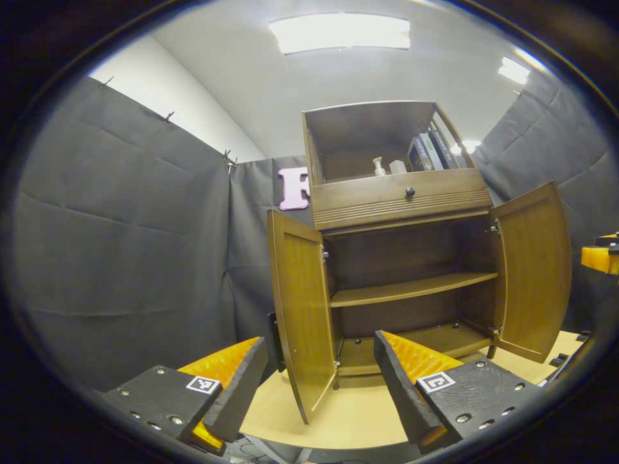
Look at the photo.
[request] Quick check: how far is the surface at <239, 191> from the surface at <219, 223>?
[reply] 35.1 centimeters
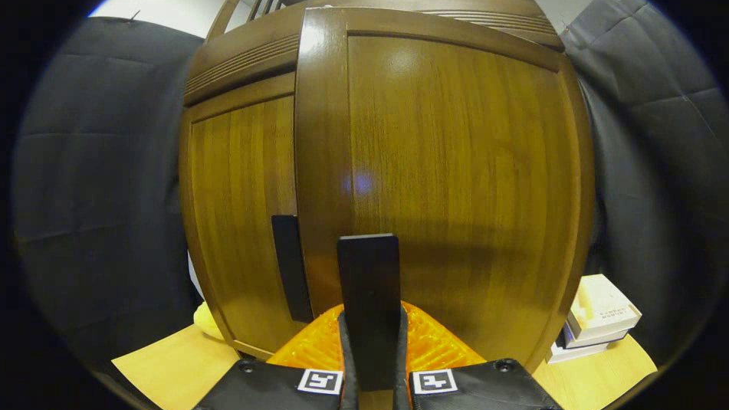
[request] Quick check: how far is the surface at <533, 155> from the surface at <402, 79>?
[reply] 11.3 centimeters
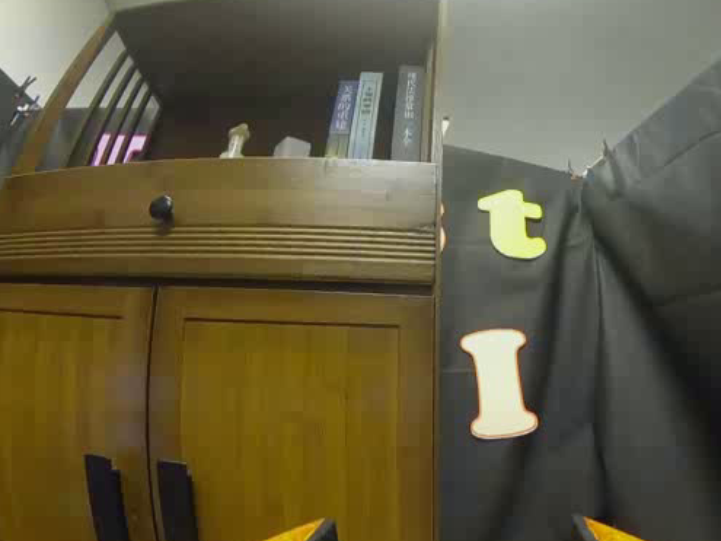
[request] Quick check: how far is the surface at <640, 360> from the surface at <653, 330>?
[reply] 9.5 centimeters
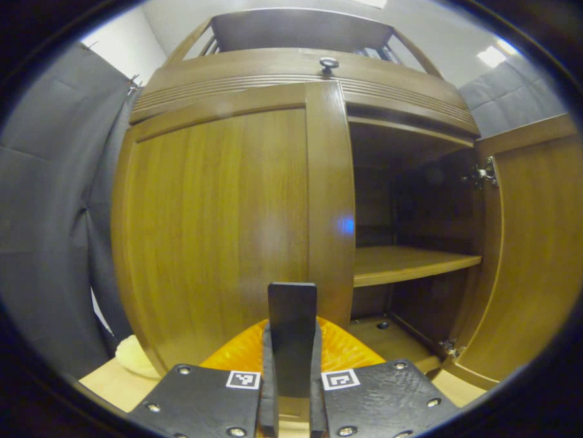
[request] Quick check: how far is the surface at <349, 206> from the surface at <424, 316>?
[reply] 51.3 centimeters
